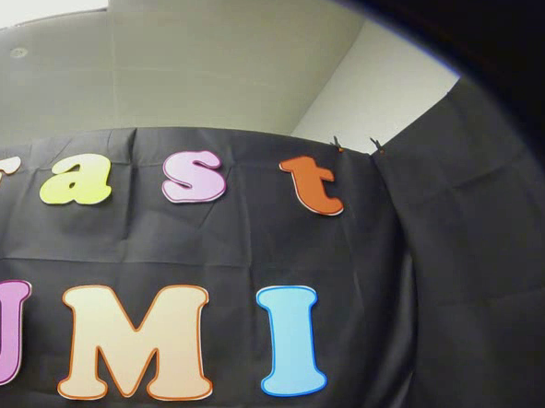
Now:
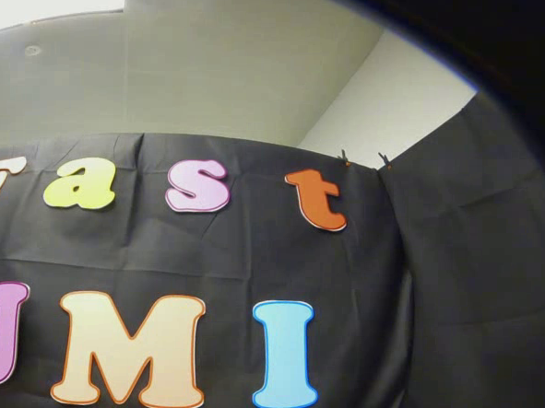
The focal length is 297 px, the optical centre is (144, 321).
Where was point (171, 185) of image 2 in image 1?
[166, 177]
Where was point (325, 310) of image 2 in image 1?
[329, 294]
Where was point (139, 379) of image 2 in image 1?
[146, 371]
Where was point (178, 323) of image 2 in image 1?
[182, 313]
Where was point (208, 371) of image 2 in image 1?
[215, 360]
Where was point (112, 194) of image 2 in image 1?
[108, 189]
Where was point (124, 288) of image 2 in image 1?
[125, 281]
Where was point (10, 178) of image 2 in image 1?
[5, 178]
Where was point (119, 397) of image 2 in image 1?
[127, 390]
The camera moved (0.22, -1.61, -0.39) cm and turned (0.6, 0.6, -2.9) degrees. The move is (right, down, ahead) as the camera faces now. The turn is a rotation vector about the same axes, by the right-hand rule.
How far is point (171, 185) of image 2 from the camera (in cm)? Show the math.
In image 1: (166, 177)
Lens distortion: too large to triangulate
Depth ≈ 83.1 cm
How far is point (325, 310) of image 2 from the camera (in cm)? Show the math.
In image 1: (329, 294)
Lens distortion: too large to triangulate
Depth ≈ 69.4 cm
